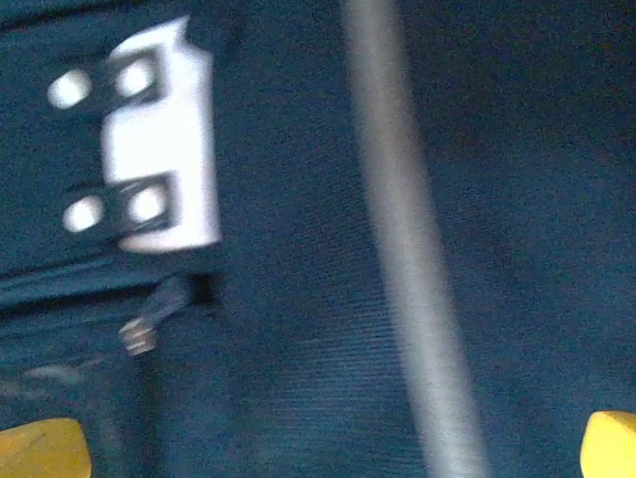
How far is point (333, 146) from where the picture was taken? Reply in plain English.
The depth of point (333, 146) is 16.3 centimeters.
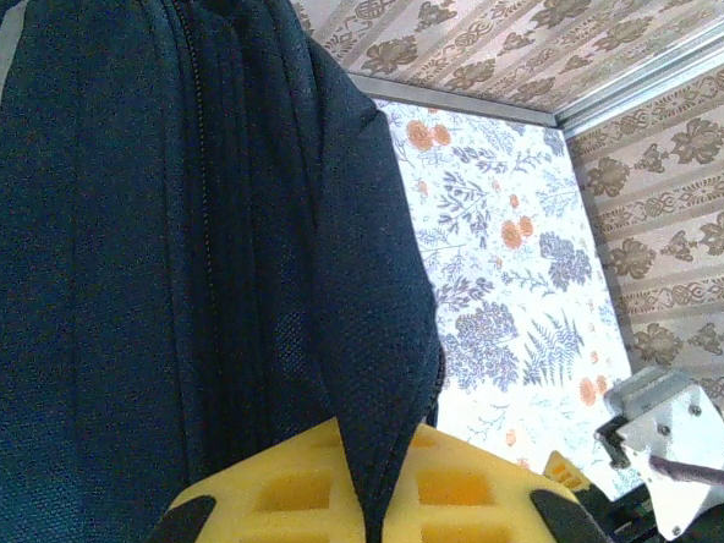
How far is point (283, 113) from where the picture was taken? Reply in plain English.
The depth of point (283, 113) is 9.7 centimeters.
